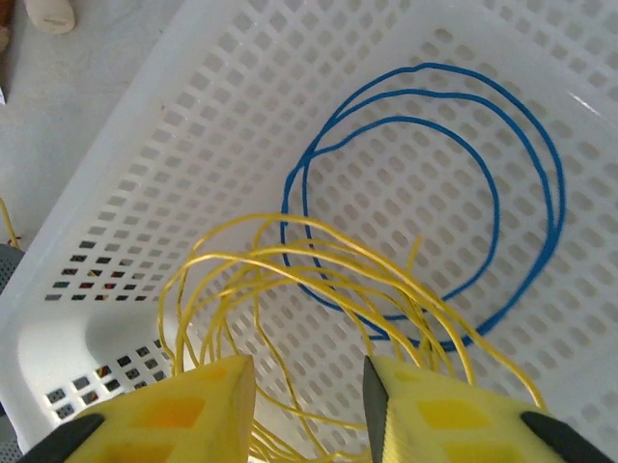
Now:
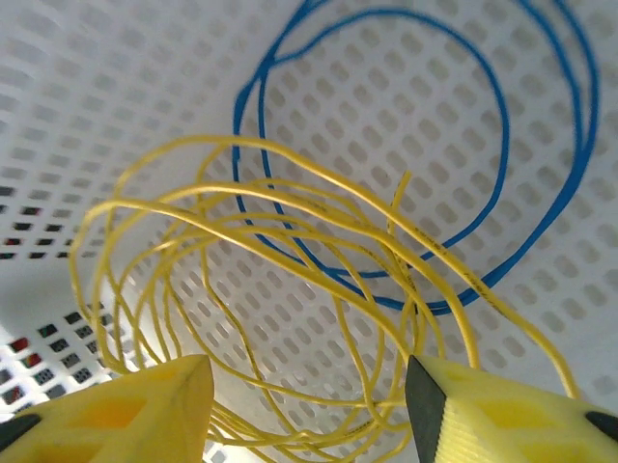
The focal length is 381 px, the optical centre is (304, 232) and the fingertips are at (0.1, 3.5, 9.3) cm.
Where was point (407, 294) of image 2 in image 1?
[423, 334]
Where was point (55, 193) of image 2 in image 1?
[145, 248]
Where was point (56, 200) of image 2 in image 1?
[144, 254]
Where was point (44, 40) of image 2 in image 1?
[161, 145]
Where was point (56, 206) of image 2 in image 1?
[144, 259]
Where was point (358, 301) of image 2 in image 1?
[383, 339]
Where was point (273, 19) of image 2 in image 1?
[315, 121]
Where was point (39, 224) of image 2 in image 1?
[128, 272]
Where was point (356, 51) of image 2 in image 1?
[379, 144]
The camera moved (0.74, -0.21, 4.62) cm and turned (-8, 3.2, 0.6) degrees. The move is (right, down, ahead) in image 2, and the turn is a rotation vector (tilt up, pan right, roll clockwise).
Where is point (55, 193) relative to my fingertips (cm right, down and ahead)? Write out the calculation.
In image 1: (145, 248)
Lens distortion: small
Without the rotation = (145, 248) rotated by (8, -3.2, -0.6) degrees = (119, 196)
Parallax in x = 119 - 55 = 64 px
Pixels from centre = 119 - 304 = -185 px
Depth = (focal length × move right - pixels from centre × move ahead) / parallax = (381 × 0.74 - (-185) × 4.62) / 64 = (281.94 - (-854.7)) / 64 = 1136.64 / 64 = 17.8 cm
Right of the camera ≈ -11.8 cm
Down from the camera ≈ -1.9 cm
From the fingertips = (right, down, depth) - fingertips = (-11.8, -1.9, 17.8) - (0.1, 3.5, 9.3) = (-11.9, -5.4, 8.5) cm
Would the fingertips close on that exact spot? no
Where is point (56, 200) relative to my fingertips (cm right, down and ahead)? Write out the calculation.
In image 1: (144, 254)
Lens distortion: small
Without the rotation = (144, 254) rotated by (8, -3.2, -0.6) degrees = (118, 202)
Parallax in x = 118 - 56 = 62 px
Pixels from centre = 118 - 304 = -186 px
Depth = (focal length × move right - pixels from centre × move ahead) / parallax = (381 × 0.74 - (-186) × 4.62) / 62 = (281.94 - (-859.32)) / 62 = 1141.26 / 62 = 18.4 cm
Right of the camera = (x - centre x) × depth / focal length = (56 - 304) × 18.4 / 381 = -12.0 cm
Down from the camera = (y - centre y) × depth / focal length = (200 - 232) × 18.4 / 381 = -1.5 cm
From the fingertips = (right, down, depth) - fingertips = (-12.0, -1.5, 18.4) - (0.1, 3.5, 9.3) = (-12.1, -5.0, 9.1) cm
Would the fingertips close on that exact spot? no
